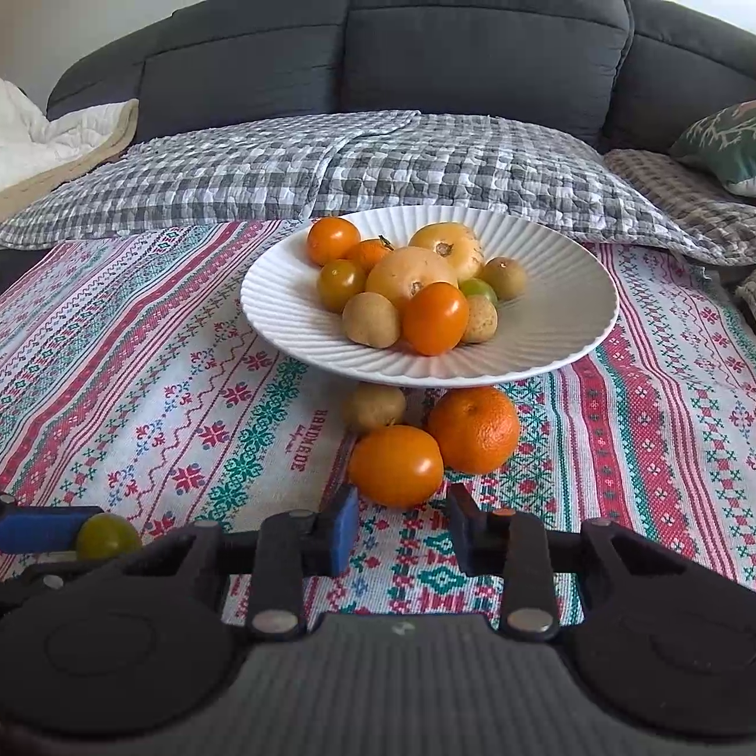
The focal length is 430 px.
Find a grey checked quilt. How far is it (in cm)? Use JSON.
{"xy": [347, 169], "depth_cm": 38.8}
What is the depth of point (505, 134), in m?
0.591
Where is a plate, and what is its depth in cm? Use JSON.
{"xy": [580, 303], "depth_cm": 22.2}
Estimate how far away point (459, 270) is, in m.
0.250
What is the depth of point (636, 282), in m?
0.314
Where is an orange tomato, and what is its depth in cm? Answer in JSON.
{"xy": [396, 466], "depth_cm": 15.8}
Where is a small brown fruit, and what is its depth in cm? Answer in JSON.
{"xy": [374, 406], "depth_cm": 18.7}
